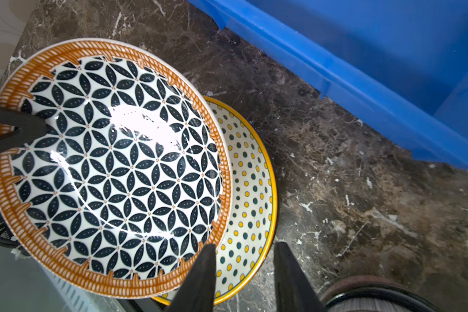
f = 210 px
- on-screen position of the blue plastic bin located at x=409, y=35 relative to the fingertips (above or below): Above.
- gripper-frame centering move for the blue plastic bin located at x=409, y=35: Right 16.7 centimetres / up 7.9 centimetres.
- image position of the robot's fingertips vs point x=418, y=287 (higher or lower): Higher.
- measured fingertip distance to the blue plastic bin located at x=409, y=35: 24.6 centimetres.
